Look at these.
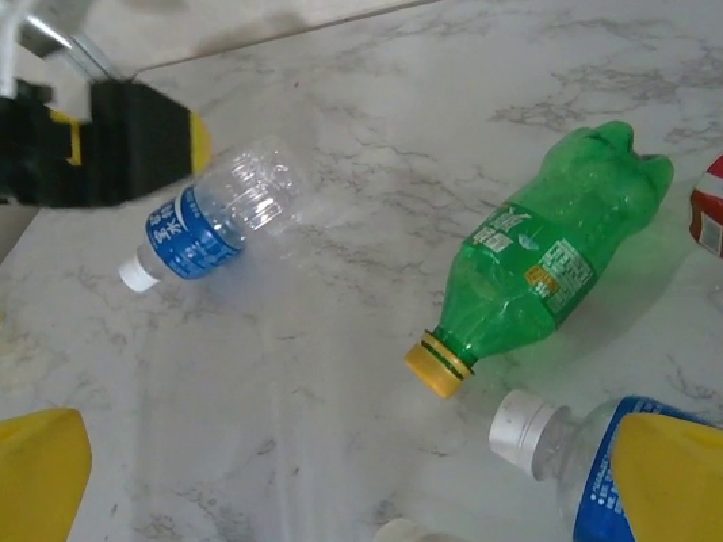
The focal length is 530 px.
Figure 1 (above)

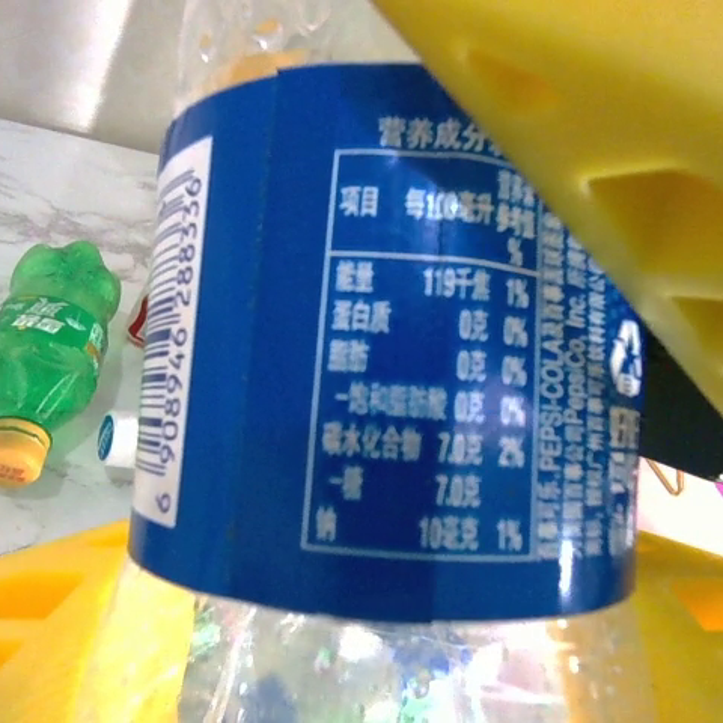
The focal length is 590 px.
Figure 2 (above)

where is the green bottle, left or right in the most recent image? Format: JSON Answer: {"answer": "left"}
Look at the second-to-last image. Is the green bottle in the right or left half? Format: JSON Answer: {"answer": "right"}
